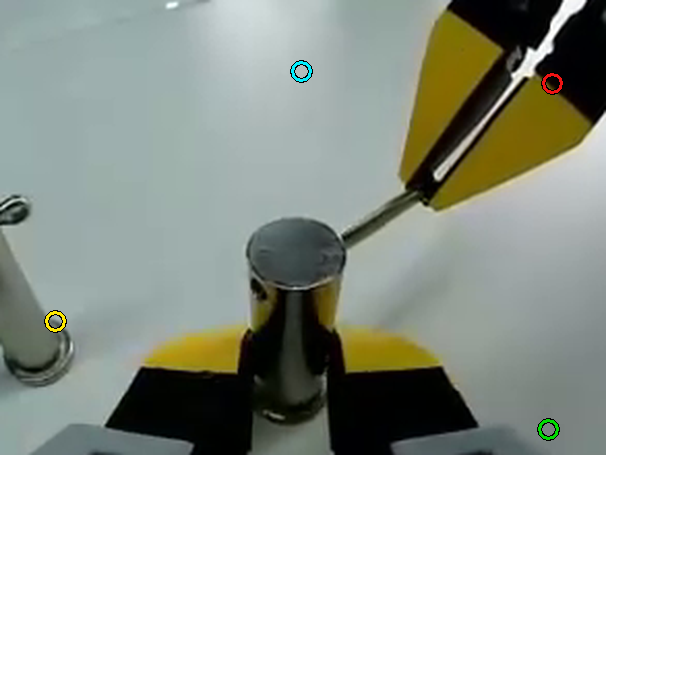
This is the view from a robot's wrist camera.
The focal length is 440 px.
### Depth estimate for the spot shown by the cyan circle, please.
30.6cm

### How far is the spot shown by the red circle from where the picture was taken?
9.1cm

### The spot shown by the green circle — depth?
11.9cm

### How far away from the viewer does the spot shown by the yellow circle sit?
13.5cm

